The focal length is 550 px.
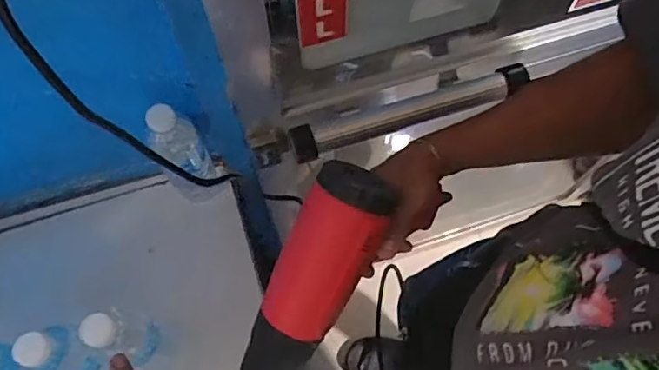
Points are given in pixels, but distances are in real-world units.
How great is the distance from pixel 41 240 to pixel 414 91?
21.90 inches

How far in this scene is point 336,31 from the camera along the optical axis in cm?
55.7

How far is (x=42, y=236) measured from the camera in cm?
77.5

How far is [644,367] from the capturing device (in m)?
0.294

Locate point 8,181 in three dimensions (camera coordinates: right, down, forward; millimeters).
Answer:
(-429, -4, 733)

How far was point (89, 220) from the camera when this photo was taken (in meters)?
0.785

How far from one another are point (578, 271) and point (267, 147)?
0.407m

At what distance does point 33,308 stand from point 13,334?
4.1 centimetres

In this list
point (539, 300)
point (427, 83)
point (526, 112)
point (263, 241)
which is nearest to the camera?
point (539, 300)

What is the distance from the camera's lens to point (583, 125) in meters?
0.522

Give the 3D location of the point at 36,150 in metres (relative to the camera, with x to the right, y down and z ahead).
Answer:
(-0.365, -0.043, 0.683)

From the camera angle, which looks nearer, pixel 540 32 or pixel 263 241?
pixel 540 32

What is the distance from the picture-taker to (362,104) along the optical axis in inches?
26.63

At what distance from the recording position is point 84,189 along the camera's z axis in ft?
2.628

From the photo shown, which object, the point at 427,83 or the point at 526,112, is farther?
the point at 427,83

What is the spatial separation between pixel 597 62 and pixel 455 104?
0.179 metres

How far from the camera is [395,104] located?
67.2cm

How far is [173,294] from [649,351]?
67.4 centimetres

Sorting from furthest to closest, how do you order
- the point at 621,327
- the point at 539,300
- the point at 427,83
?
the point at 427,83 → the point at 539,300 → the point at 621,327

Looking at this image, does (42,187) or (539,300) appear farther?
(42,187)

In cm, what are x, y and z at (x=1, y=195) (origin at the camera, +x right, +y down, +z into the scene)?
(-45.4, 1.5, 75.8)

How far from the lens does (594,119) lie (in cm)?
51.6

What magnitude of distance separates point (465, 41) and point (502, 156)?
216 mm
